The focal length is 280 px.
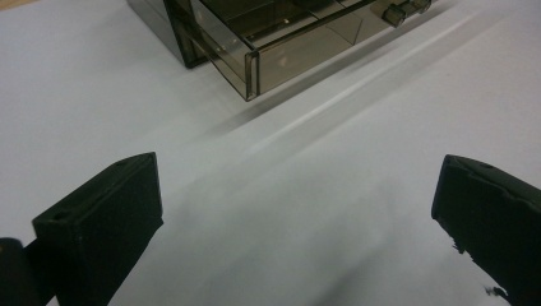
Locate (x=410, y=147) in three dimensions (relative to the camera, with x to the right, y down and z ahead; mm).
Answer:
(82, -4, 162)

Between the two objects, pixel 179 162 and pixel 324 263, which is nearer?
pixel 324 263

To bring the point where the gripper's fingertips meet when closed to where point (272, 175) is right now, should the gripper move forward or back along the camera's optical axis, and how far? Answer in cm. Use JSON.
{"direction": "forward", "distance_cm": 4.0}

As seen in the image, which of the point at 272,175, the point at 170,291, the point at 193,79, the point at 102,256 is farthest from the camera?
the point at 193,79

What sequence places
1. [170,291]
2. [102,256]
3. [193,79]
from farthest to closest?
[193,79]
[170,291]
[102,256]

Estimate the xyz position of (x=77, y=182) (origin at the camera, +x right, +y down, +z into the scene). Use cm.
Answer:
(-10.8, 1.7, 15.4)

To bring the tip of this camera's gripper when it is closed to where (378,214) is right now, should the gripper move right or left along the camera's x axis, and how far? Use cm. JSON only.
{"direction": "right", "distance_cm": 4.5}

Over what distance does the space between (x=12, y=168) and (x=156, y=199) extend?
13.8 centimetres

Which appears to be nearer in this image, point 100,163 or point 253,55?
point 253,55

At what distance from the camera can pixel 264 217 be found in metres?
0.140

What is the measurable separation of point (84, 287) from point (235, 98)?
0.145m

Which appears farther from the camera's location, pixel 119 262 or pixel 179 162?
pixel 179 162

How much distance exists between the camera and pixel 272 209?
5.59 inches

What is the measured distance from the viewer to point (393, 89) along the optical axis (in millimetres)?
189

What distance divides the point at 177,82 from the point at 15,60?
0.139 m

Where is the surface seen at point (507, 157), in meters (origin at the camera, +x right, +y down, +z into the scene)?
(0.135, 0.002, 0.156)

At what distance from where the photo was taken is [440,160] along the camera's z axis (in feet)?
0.514

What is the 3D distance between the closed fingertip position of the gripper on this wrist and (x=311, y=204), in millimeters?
37

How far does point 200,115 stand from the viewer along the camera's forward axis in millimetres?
181

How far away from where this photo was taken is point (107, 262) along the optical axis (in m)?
0.066

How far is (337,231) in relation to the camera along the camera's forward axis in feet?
0.443

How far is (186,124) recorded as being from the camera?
0.176m

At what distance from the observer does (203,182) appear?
0.499ft

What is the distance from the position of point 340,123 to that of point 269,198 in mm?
67

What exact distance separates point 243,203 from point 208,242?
2.6cm

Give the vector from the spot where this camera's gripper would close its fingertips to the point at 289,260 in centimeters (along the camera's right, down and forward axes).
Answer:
(-0.1, 4.2, 1.4)
